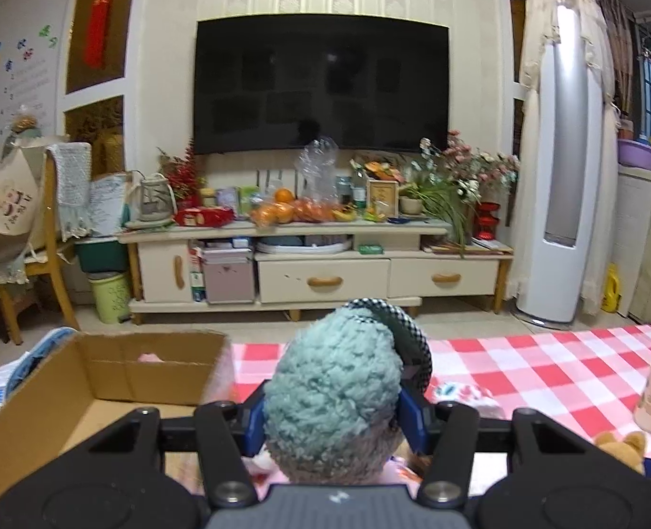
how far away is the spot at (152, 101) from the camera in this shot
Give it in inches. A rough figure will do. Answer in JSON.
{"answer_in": 54}
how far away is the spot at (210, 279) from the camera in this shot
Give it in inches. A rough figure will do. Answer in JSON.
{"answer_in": 52}
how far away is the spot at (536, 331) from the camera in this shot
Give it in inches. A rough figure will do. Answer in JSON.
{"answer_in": 51}
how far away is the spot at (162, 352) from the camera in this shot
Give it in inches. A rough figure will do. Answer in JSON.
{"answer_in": 13}
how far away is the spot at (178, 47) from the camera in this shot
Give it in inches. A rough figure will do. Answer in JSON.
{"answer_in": 51}
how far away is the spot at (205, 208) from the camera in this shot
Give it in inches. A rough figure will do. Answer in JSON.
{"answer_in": 51}
